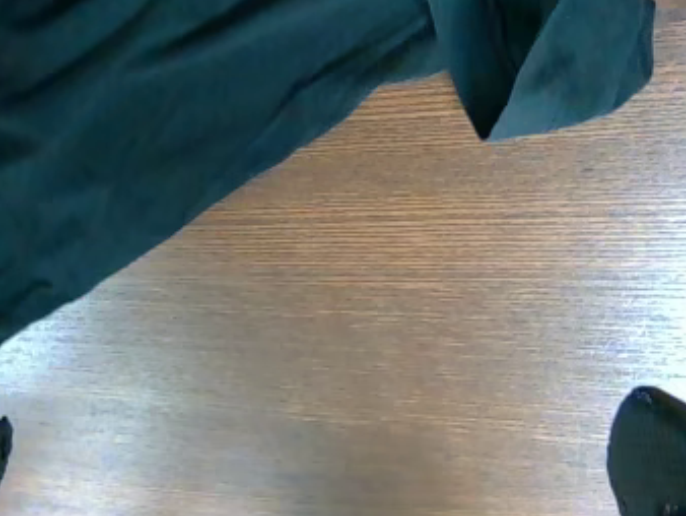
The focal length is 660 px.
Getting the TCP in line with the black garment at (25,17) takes 0.128 metres to the left and 0.014 metres up.
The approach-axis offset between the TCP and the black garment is 0.224 metres.
